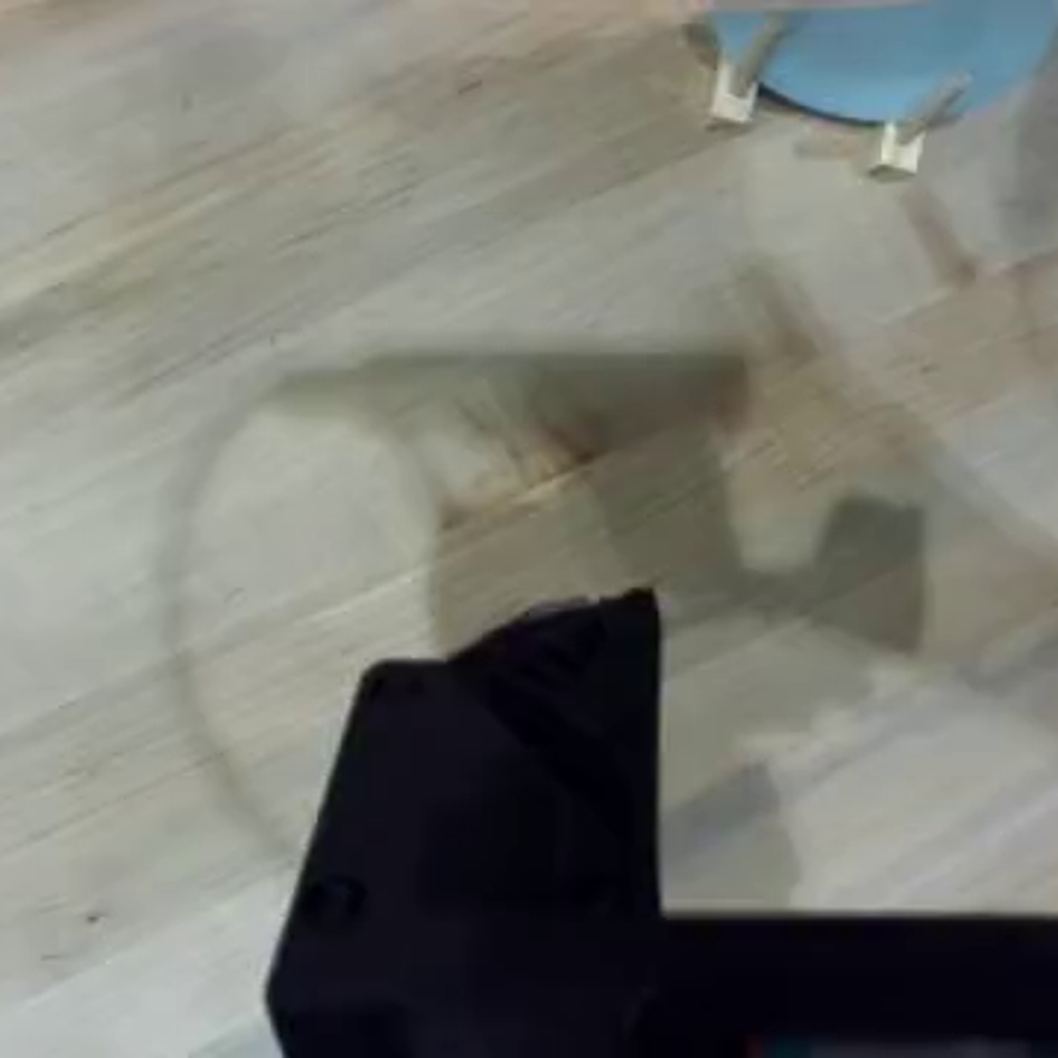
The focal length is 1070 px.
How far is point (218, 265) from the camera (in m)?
0.393
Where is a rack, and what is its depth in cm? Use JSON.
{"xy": [736, 98], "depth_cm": 40.1}
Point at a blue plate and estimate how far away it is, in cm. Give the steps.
Location: (877, 45)
Endpoints: (764, 74), (1048, 47)
Apparent span = √((1048 − 764)² + (74 − 47)²) = 285 px
Physical span ≈ 10.0 cm
Distance = focal length × physical span ÷ apparent span = 1070 × 10.0 ÷ 285 = 37.5 cm
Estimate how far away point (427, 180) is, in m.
0.402
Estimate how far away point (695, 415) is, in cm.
42.2
